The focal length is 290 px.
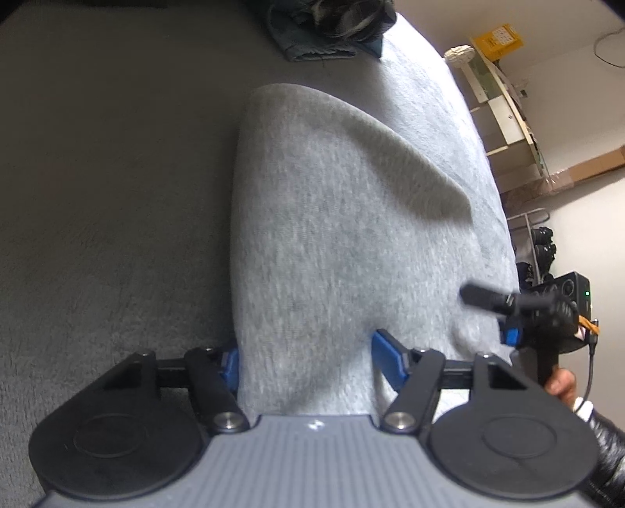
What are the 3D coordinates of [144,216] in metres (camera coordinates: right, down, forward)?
(-0.075, -0.022, 0.114)

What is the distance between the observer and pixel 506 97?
3.430ft

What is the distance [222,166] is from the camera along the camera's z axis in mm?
145

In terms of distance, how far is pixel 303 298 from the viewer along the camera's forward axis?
11.9cm

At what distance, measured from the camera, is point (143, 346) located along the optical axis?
103mm

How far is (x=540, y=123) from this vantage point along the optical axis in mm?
1252

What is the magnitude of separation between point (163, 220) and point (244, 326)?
2.44 inches

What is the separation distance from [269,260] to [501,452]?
0.326 ft

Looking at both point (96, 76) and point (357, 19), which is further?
point (357, 19)

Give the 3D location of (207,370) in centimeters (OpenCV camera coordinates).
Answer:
(-3.3, 3.3, 8.4)

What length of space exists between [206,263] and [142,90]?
0.105 m

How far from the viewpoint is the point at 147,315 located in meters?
0.107

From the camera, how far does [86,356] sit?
8.6 cm

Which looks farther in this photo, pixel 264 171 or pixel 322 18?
pixel 322 18

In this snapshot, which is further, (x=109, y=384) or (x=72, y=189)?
(x=72, y=189)

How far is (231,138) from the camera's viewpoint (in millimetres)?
152

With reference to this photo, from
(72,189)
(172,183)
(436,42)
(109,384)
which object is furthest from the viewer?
(436,42)

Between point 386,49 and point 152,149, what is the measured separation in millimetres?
449

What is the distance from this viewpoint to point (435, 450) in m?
0.048

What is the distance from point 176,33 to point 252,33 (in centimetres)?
7.4

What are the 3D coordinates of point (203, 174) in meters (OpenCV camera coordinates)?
(-0.056, -0.047, 0.137)

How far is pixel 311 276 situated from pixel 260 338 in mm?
34

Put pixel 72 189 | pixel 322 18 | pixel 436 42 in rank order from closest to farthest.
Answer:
pixel 72 189 → pixel 322 18 → pixel 436 42
